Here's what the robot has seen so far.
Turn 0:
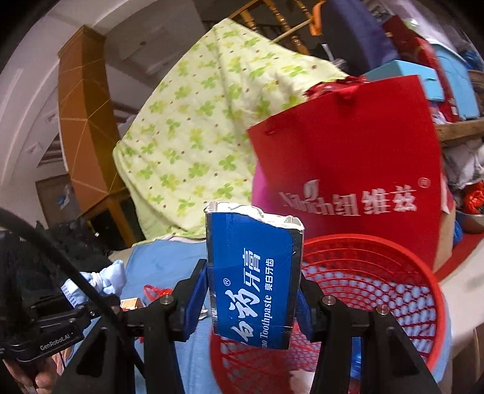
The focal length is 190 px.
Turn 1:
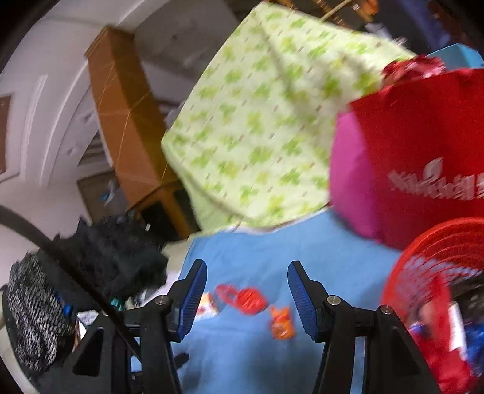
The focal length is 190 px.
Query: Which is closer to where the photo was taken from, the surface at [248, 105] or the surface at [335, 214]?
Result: surface at [335, 214]
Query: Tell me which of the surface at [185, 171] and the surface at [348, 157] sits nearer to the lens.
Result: surface at [348, 157]
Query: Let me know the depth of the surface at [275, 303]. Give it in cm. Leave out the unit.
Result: 36.0
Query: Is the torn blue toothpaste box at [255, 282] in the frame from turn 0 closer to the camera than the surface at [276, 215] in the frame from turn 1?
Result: Yes
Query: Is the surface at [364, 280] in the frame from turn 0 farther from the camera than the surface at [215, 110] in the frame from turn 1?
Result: No
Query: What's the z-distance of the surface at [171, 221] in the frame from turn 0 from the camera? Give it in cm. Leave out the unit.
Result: 103.2
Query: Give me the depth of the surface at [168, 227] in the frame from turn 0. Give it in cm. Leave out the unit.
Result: 115.7
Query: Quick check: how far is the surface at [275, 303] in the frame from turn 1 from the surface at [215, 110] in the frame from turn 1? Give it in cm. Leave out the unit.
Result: 108.2
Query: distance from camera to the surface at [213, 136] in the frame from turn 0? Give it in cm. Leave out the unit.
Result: 107.7
